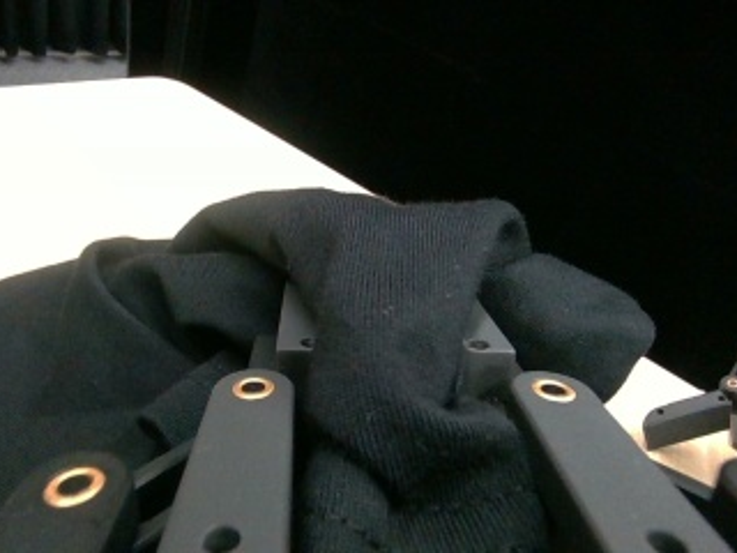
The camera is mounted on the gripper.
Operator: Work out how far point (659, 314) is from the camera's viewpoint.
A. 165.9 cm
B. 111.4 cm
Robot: B.
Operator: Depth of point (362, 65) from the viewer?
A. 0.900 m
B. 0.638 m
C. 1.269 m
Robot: C.
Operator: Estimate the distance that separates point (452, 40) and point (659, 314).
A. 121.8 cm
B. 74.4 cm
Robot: B.
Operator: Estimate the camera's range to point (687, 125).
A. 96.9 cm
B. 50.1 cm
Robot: A.
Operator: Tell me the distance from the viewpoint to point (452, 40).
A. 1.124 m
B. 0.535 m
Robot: A.
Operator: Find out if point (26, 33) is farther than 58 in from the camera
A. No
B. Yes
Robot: B.
